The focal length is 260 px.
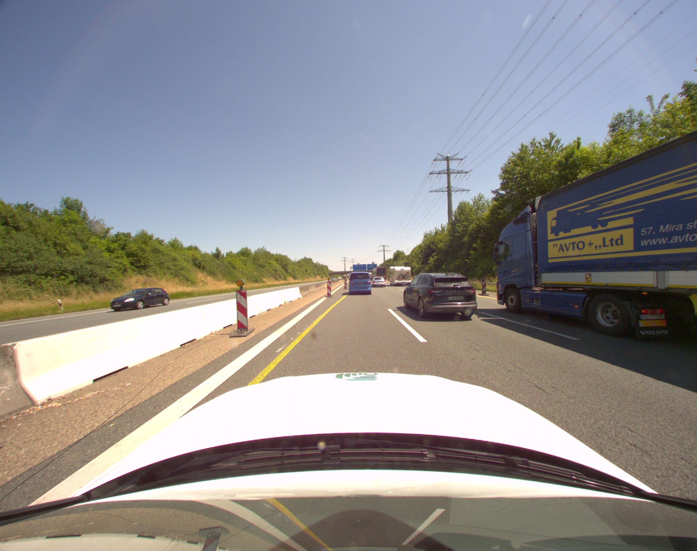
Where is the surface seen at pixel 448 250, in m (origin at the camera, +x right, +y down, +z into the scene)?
(18.50, -4.48, 50.93)

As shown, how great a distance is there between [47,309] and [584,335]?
2931 cm

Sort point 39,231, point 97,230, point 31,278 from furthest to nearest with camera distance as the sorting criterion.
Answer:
point 97,230 > point 39,231 > point 31,278

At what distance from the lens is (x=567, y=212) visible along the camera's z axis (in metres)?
7.46

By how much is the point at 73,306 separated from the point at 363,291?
21.9 metres

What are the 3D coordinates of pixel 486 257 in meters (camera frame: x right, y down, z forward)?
(17.68, -2.18, 34.54)

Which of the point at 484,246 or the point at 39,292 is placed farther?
the point at 484,246

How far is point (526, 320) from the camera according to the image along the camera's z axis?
8385mm

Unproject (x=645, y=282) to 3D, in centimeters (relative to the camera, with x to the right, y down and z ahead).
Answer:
(612, 18, 547)

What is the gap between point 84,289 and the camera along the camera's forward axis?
24057 millimetres

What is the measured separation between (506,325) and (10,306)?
93.1 ft

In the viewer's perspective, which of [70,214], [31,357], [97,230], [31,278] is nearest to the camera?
[31,357]

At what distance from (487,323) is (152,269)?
4281 centimetres

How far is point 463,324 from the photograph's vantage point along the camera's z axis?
7.86 meters

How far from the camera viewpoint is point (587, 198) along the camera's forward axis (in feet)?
22.4

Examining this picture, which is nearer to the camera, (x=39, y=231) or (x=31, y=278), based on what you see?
(x=31, y=278)

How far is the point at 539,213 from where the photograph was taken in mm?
8656

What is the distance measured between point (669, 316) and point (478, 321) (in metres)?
3.96

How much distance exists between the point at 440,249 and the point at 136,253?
5296cm

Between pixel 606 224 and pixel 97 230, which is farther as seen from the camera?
pixel 97 230

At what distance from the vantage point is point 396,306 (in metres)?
13.1

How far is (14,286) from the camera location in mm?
19614

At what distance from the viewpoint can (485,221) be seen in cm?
3892
